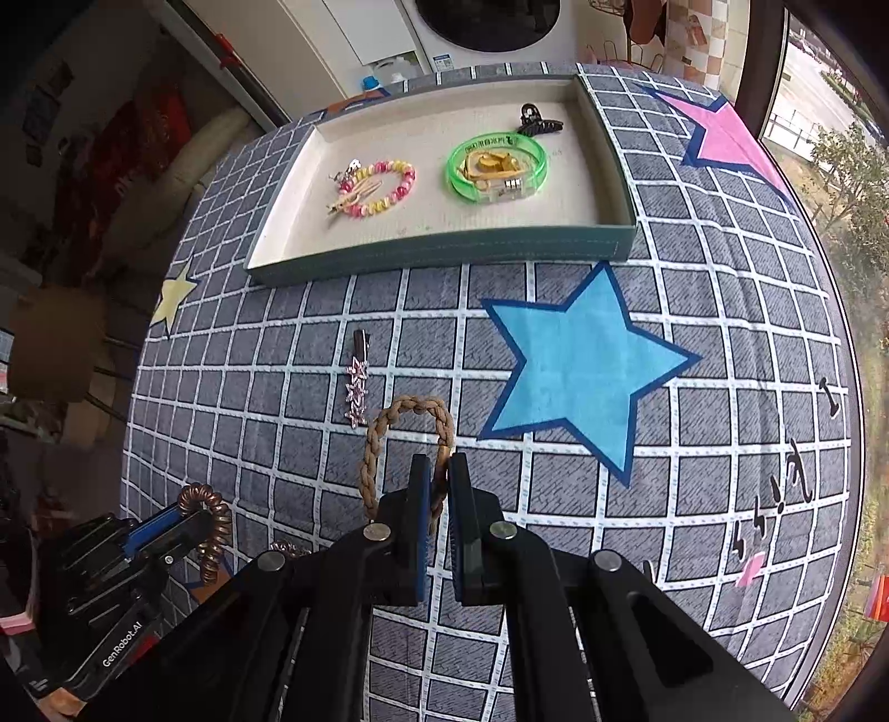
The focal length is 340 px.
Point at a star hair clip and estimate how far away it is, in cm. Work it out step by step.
Position in the image: (356, 369)
Opposite edges: (355, 427), (358, 329)
Apparent span = sqrt((358 - 355)^2 + (427 - 329)^2) = 98 px
True span ≈ 6.4 cm
Depth = focal length * true span / apparent span = 340 * 6.4 / 98 = 22.2 cm
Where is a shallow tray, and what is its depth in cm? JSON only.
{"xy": [582, 214], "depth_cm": 20.1}
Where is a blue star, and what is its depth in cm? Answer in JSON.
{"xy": [584, 369], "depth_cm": 18.0}
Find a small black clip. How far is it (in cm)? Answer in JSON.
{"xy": [532, 121], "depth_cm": 21.5}
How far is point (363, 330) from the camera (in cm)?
21.8
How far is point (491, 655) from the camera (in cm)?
15.1
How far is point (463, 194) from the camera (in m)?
0.227
